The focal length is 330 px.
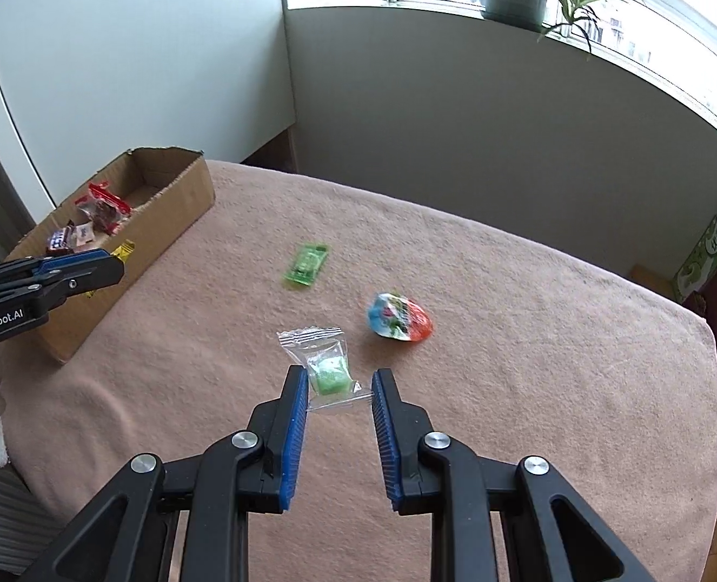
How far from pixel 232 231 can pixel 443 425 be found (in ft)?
0.854

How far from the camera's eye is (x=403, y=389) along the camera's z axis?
216 millimetres

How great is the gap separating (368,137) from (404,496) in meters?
0.801

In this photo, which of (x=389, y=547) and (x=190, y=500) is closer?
(x=190, y=500)

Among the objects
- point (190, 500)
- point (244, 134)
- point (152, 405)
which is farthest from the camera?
point (244, 134)

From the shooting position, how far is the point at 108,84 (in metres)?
0.306

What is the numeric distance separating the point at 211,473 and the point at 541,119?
0.739 metres

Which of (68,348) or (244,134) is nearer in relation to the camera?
(68,348)

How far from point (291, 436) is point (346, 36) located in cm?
76.6

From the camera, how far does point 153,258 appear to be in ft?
0.941

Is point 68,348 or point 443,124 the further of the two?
point 443,124

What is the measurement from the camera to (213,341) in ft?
0.780

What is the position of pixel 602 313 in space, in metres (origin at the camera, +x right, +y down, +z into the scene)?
(0.229, 0.021, 0.250)

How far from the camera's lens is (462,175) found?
719mm

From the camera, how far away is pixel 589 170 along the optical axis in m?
0.558

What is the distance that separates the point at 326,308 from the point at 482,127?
58.5cm

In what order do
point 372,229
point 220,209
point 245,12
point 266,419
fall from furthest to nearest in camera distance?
point 245,12, point 220,209, point 372,229, point 266,419

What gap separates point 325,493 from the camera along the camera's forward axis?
0.170m

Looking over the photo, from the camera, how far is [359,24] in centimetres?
53.7

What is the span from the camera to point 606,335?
236 millimetres

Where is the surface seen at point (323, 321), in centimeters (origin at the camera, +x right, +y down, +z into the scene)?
(-2.6, 2.3, 25.0)

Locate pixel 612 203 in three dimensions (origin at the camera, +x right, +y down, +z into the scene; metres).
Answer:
(0.583, -0.197, 0.575)

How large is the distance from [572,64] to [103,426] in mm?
840
